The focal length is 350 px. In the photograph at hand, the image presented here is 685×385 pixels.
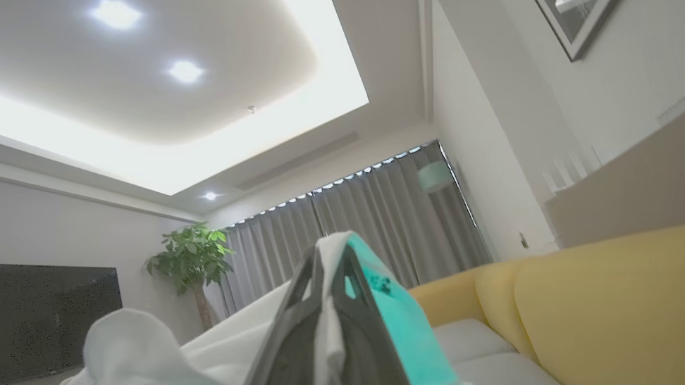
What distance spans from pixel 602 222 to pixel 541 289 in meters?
0.363

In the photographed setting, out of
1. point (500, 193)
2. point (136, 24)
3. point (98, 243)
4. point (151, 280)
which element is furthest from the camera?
point (151, 280)

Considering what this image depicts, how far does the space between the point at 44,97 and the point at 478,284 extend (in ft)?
10.060

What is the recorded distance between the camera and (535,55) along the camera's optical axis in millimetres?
1787

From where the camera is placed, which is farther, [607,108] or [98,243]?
[98,243]

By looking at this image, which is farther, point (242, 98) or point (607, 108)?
point (242, 98)

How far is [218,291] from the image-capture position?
4.047m

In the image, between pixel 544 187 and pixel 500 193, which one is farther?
pixel 500 193

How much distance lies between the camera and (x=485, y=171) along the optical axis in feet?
7.921

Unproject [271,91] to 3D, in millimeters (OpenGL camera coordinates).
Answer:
(-549, 779, -2756)

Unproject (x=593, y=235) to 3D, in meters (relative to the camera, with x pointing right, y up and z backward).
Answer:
(0.891, -0.154, -1.247)

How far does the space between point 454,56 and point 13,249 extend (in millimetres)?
2990

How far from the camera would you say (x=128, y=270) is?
2.855 meters

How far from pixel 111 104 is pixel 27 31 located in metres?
0.680

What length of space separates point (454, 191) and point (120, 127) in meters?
3.046

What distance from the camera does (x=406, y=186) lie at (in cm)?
375.8

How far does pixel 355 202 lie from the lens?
151.78 inches

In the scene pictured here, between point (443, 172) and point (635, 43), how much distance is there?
2.080 metres

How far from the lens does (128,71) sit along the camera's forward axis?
2183 millimetres

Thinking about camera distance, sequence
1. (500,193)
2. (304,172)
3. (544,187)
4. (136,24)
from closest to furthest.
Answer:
(544,187) → (136,24) → (500,193) → (304,172)

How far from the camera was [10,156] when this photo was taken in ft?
7.267

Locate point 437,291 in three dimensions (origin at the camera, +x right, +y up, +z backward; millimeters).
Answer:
(721, -753, -2617)

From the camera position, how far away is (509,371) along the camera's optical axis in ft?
3.643
